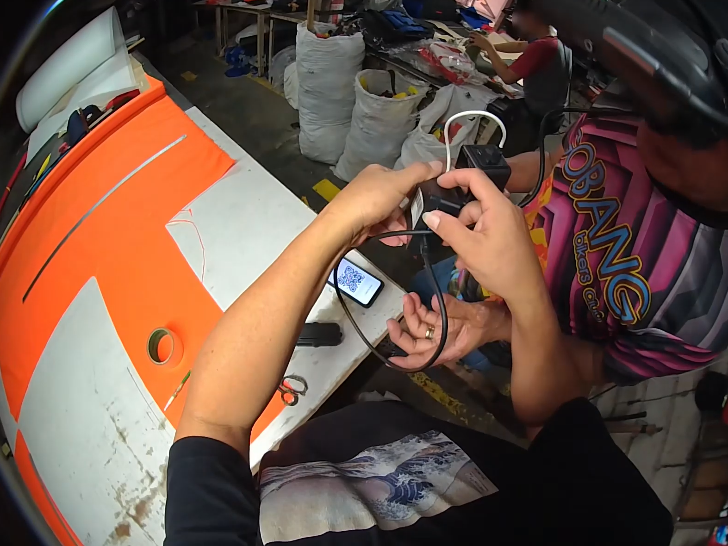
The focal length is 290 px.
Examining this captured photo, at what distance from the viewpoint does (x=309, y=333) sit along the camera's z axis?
58.0cm

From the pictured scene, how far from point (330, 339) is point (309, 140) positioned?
57.22 inches

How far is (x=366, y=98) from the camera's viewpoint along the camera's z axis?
1161 millimetres

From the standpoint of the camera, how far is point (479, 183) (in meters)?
0.231

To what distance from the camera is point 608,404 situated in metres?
1.064

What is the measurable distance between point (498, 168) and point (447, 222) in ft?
0.352

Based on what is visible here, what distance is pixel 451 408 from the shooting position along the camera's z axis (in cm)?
130.5

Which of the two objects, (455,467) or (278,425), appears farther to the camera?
(278,425)

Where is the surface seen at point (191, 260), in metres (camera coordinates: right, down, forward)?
(-0.446, -0.033, 0.638)

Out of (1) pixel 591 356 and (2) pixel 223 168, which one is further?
(2) pixel 223 168

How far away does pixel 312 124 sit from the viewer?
1.536 m

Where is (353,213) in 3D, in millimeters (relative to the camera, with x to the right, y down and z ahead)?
(-10, -53, 252)

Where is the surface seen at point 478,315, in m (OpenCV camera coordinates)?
(0.127, 0.047, 0.298)

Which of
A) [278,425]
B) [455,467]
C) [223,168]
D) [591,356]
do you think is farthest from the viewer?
[223,168]

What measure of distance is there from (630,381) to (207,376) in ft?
1.631

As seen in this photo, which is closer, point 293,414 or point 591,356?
point 591,356

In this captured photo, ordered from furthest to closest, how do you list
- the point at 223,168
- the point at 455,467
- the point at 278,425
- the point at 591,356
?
the point at 223,168 > the point at 278,425 > the point at 591,356 > the point at 455,467

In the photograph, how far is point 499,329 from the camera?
1.039 ft

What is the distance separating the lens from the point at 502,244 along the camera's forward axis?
0.215 m

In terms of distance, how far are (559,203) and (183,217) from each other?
863mm

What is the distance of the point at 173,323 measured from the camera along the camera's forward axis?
55.9 centimetres

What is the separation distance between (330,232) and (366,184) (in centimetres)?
6.0

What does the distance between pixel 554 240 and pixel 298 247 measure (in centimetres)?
32.5
